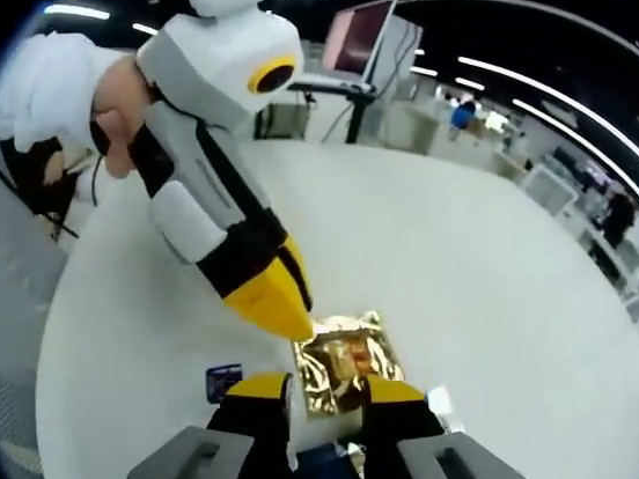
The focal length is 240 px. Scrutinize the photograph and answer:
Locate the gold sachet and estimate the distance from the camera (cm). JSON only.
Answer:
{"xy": [340, 361], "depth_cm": 13.2}

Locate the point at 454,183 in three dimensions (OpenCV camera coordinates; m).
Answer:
(0.285, -0.125, 0.455)

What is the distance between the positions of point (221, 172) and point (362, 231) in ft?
0.511

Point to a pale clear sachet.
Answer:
(314, 424)

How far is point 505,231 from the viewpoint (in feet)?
1.091

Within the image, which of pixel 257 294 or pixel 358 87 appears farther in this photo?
pixel 358 87

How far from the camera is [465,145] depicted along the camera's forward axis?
2011 mm

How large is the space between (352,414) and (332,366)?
0.105ft

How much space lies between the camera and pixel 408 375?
0.423 feet

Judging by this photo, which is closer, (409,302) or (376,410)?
(376,410)

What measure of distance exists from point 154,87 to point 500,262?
37.1 centimetres

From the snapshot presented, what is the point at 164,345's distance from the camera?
11.7 cm

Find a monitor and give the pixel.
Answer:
[357, 38]

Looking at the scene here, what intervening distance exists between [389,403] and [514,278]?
0.269 meters

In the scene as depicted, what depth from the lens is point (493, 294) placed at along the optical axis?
0.203m

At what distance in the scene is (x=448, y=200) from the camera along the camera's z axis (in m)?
0.366

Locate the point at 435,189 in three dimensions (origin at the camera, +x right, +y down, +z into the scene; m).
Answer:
(0.206, -0.093, 0.394)

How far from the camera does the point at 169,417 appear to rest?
84 millimetres

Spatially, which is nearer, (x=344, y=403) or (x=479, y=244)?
(x=344, y=403)

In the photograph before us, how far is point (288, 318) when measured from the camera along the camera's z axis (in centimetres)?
10.6
